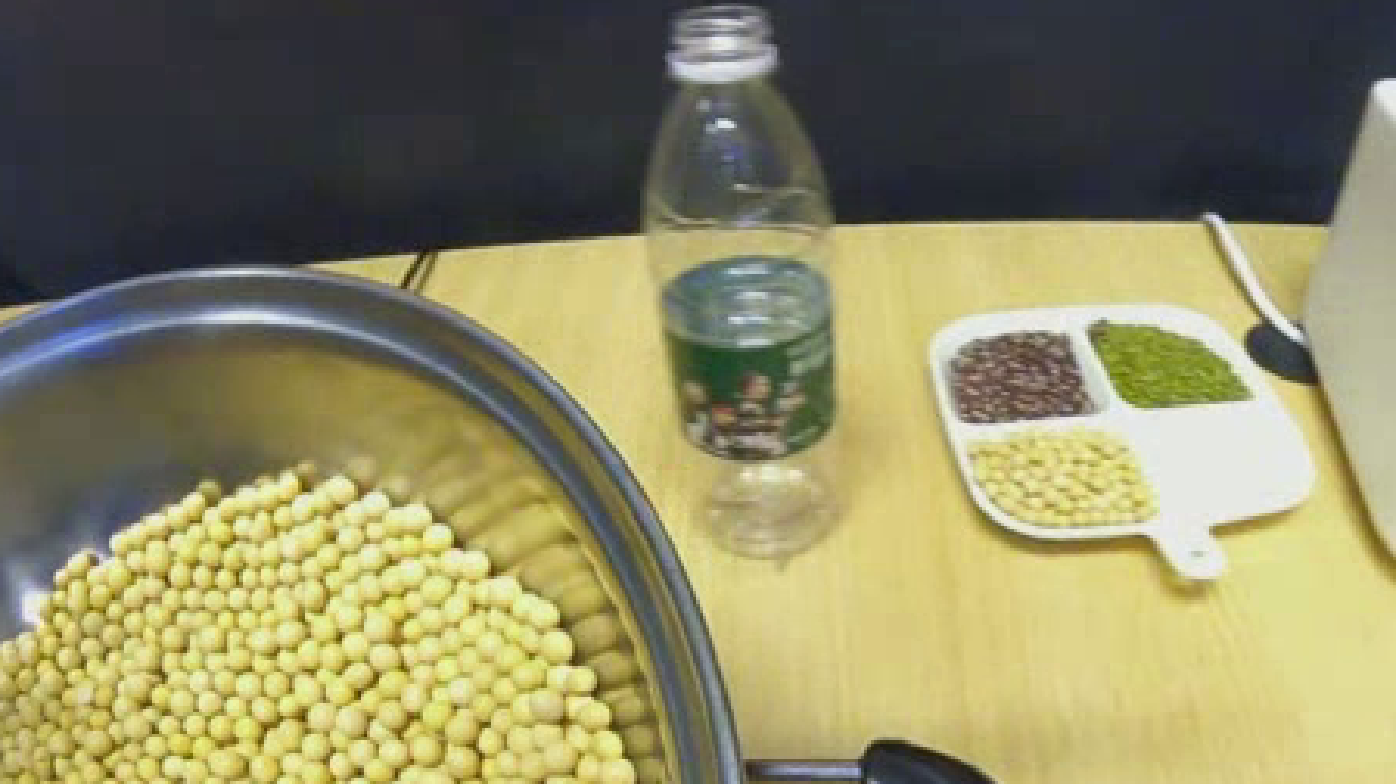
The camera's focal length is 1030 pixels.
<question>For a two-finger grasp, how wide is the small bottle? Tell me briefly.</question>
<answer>Probably around 5.4 cm.</answer>
